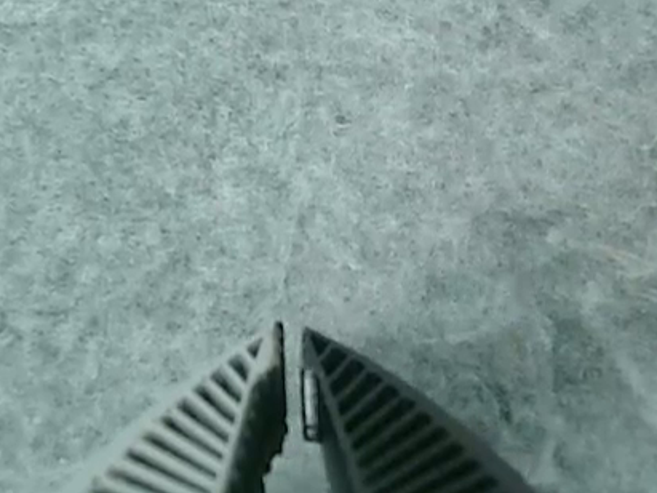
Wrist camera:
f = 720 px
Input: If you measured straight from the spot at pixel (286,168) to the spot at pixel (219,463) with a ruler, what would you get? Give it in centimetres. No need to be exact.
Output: about 11 cm
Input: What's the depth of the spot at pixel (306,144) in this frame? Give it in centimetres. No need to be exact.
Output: about 19 cm
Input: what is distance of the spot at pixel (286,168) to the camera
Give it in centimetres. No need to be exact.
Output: about 19 cm
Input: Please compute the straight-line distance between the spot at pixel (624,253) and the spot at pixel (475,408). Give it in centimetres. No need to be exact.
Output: about 6 cm
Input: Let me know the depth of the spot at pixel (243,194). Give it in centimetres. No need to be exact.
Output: about 18 cm
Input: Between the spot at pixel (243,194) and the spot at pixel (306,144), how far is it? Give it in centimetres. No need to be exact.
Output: about 2 cm
